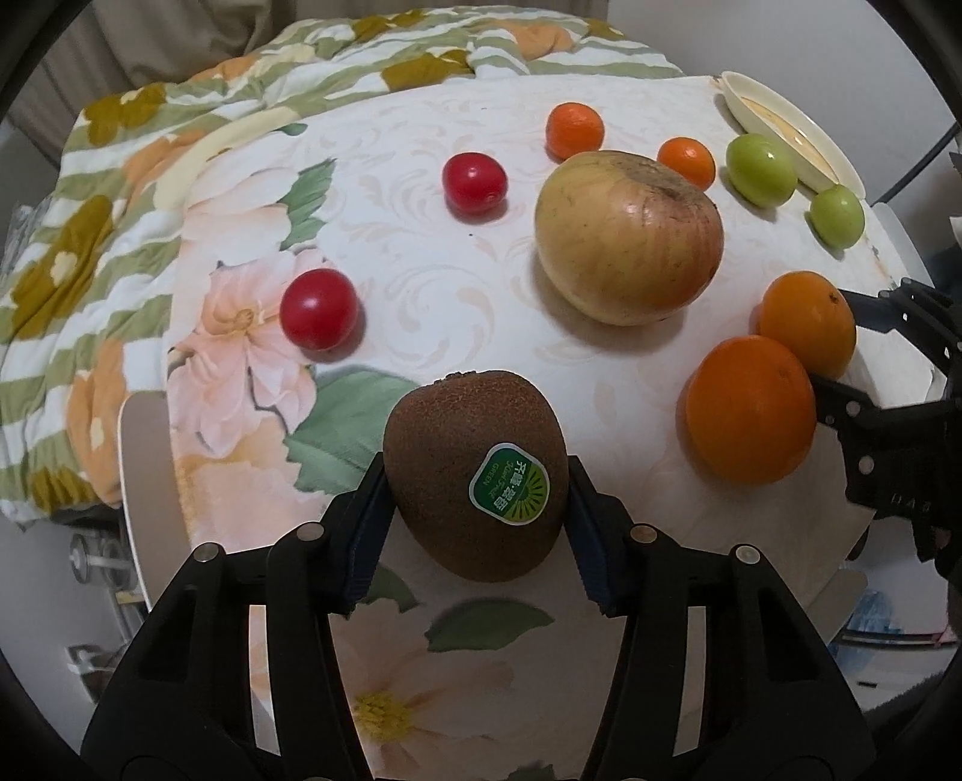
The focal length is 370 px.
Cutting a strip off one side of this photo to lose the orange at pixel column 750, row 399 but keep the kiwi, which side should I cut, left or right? right
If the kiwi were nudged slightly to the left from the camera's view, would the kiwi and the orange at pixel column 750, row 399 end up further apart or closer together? further apart
